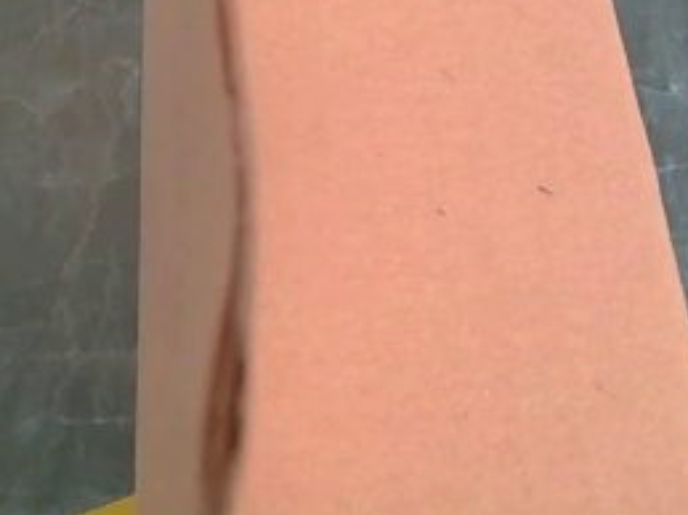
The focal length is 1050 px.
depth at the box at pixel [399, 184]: 0.078 m
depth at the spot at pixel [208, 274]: 0.076 m
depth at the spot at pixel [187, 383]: 0.074 m
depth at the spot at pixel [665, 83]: 0.255 m
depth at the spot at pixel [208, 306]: 0.074 m
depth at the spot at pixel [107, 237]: 0.248 m
